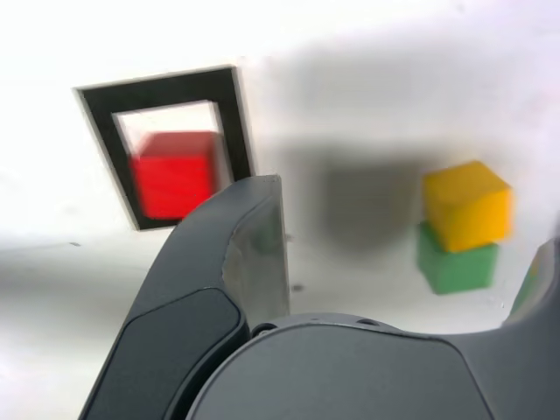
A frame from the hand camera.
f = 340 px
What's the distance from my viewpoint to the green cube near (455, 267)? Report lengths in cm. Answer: 23.6 cm.
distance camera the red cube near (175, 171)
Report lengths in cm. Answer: I'd estimate 19.1 cm.
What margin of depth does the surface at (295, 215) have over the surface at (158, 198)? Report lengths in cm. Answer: The surface at (295, 215) sits 5.9 cm further back.
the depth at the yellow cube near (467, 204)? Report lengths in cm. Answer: The camera is 20.8 cm from the yellow cube near (467, 204).
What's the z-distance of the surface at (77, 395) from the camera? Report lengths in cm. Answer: The surface at (77, 395) sits about 37.8 cm away.
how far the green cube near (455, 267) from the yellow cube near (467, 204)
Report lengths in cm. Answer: Roughly 5.2 cm.
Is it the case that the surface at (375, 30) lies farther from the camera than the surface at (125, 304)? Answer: no
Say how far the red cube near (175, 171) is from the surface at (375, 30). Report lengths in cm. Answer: It comes to 13.8 cm.
